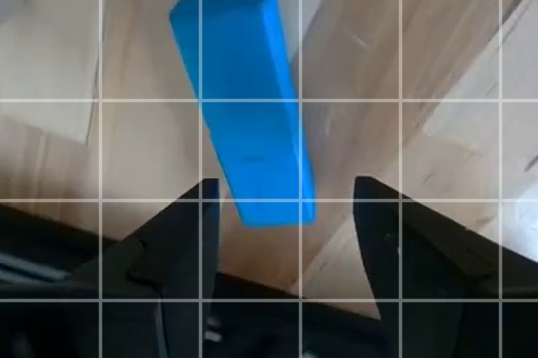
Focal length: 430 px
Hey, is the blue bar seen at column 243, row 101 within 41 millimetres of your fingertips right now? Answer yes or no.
yes
